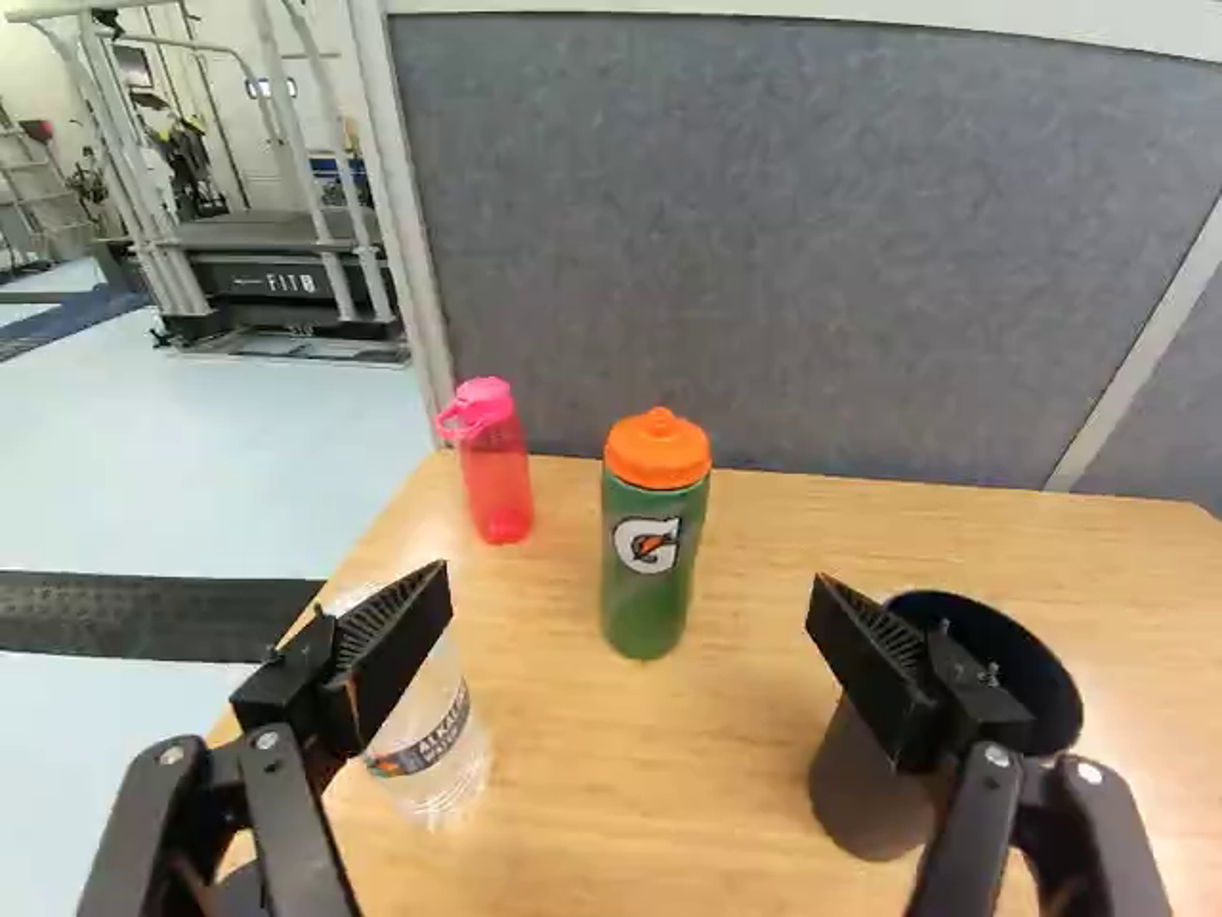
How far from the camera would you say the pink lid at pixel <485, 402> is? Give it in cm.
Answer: Around 40.3 centimetres
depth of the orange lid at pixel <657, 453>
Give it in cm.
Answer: Around 27.8 centimetres
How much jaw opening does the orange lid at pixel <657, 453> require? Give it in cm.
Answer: Around 6.5 centimetres
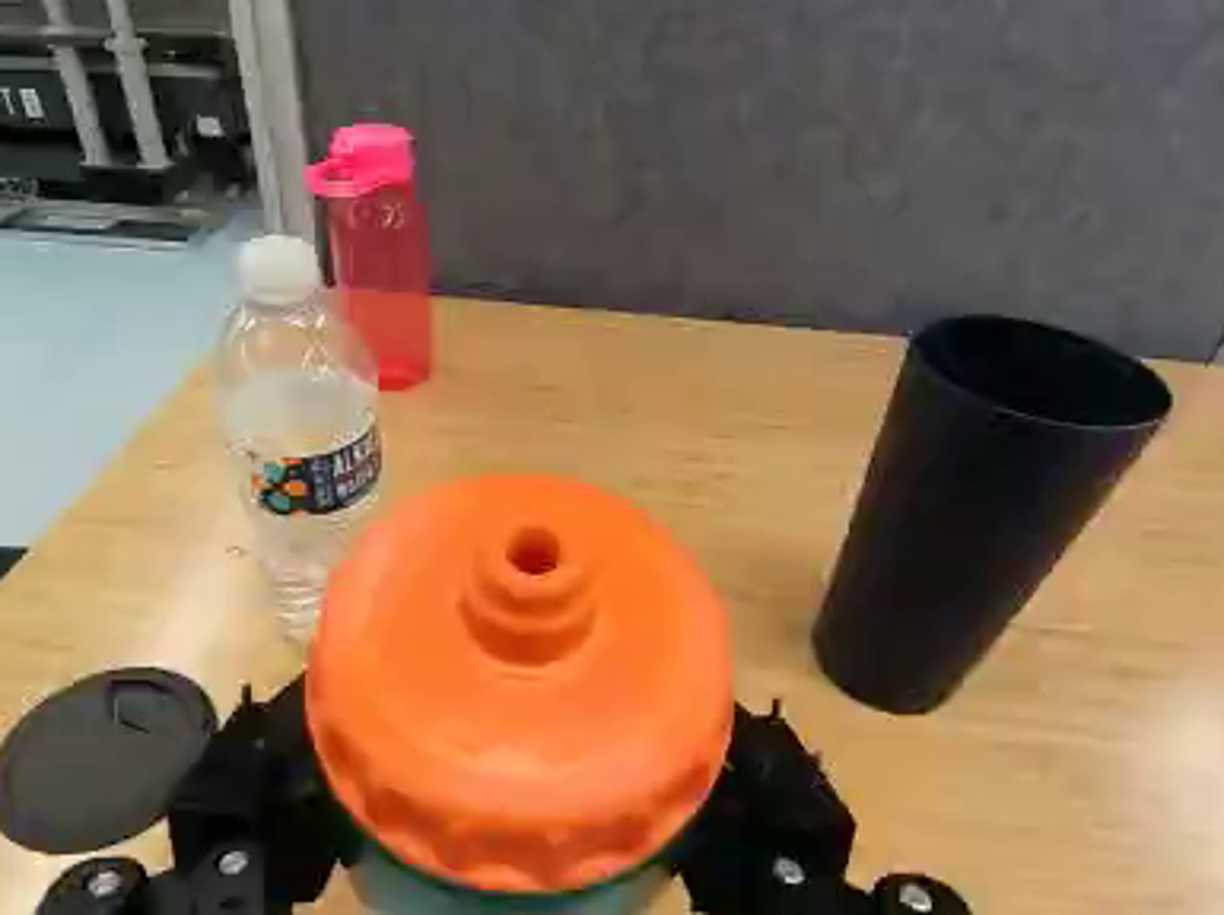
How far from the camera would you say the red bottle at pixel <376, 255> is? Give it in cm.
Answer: Around 50.4 centimetres
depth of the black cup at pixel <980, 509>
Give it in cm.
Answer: Around 27.5 centimetres
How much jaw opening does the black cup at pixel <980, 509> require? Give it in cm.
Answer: Around 8.1 centimetres
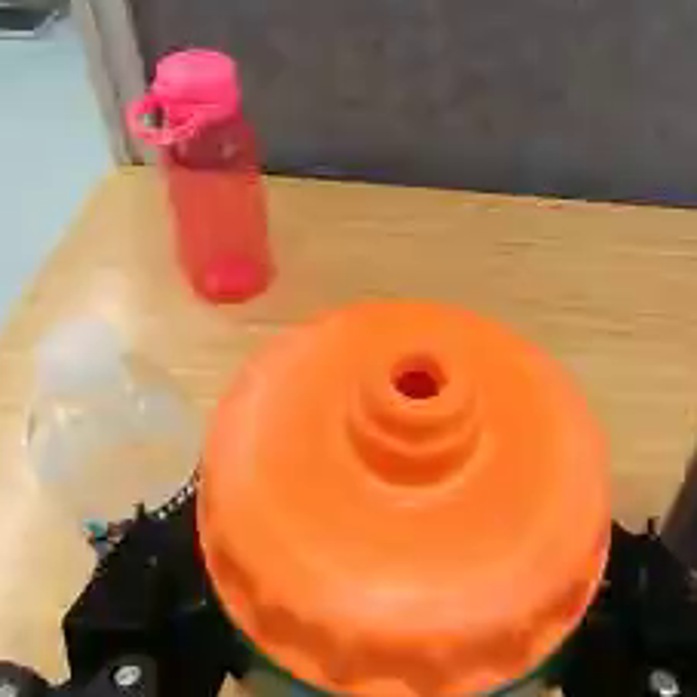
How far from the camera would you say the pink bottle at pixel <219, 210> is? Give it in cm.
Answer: Around 49.5 centimetres
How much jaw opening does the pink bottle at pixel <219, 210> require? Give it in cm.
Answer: Around 6.2 centimetres
